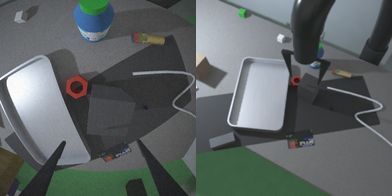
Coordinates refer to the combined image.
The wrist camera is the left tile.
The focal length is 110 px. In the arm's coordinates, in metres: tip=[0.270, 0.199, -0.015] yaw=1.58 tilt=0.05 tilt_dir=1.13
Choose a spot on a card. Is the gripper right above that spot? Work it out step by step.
Card: pixel (115, 152)
Going straight down, the gripper lands at: (100, 129)
Offset right in the image ≈ 0.044 m
Offset up in the image ≈ -0.144 m
Image right, in the arm's axes = (cos(yaw), sin(yaw)) = (cos(1.58), sin(1.58)) = (-0.009, 1.000)
Image up, in the arm's axes = (-sin(yaw), cos(yaw)) = (-1.000, -0.009)
Move = offset right * image right + offset up * image up = 0.044 * (-0.009, 1.000) + (-0.144) * (-1.000, -0.009) = (0.144, 0.045) m
Target = tip + move = (0.270, 0.199) + (0.144, 0.045) = (0.414, 0.244) m
Distance to move = sqrt(0.144^2 + 0.045^2) = 0.151 m
Lined up (within 0.02 m)? 0.151 >= 0.02, so no
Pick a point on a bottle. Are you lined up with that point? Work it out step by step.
Bottle: pixel (94, 14)
Going straight down, the gripper lands at: (100, 129)
Offset right in the image ≈ -0.005 m
Offset up in the image ≈ 0.141 m
Image right, in the arm's axes = (cos(yaw), sin(yaw)) = (cos(1.58), sin(1.58)) = (-0.009, 1.000)
Image up, in the arm's axes = (-sin(yaw), cos(yaw)) = (-1.000, -0.009)
Move = offset right * image right + offset up * image up = -0.005 * (-0.009, 1.000) + 0.141 * (-1.000, -0.009) = (-0.141, -0.006) m
Target = tip + move = (0.270, 0.199) + (-0.141, -0.006) = (0.129, 0.193) m
Distance to move = sqrt((-0.141)^2 + (-0.006)^2) = 0.141 m
Lined up (within 0.02 m)? 0.141 >= 0.02, so no
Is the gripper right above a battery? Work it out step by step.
Battery: pixel (147, 38)
Going straight down, the gripper lands at: (100, 129)
Offset right in the image ≈ 0.096 m
Offset up in the image ≈ 0.139 m
Image right, in the arm's axes = (cos(yaw), sin(yaw)) = (cos(1.58), sin(1.58)) = (-0.009, 1.000)
Image up, in the arm's axes = (-sin(yaw), cos(yaw)) = (-1.000, -0.009)
Move = offset right * image right + offset up * image up = 0.096 * (-0.009, 1.000) + 0.139 * (-1.000, -0.009) = (-0.140, 0.095) m
Target = tip + move = (0.270, 0.199) + (-0.140, 0.095) = (0.130, 0.294) m
Distance to move = sqrt((-0.140)^2 + 0.095^2) = 0.169 m
Lined up (within 0.02 m)? 0.169 >= 0.02, so no
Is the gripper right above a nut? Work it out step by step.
Nut: pixel (74, 91)
Going straight down, the gripper lands at: (100, 129)
Offset right in the image ≈ -0.046 m
Offset up in the image ≈ 0.036 m
Image right, in the arm's axes = (cos(yaw), sin(yaw)) = (cos(1.58), sin(1.58)) = (-0.009, 1.000)
Image up, in the arm's axes = (-sin(yaw), cos(yaw)) = (-1.000, -0.009)
Move = offset right * image right + offset up * image up = -0.046 * (-0.009, 1.000) + 0.036 * (-1.000, -0.009) = (-0.036, -0.046) m
Target = tip + move = (0.270, 0.199) + (-0.036, -0.046) = (0.234, 0.153) m
Distance to move = sqrt((-0.036)^2 + (-0.046)^2) = 0.058 m
Lined up (within 0.02 m)? 0.058 >= 0.02, so no
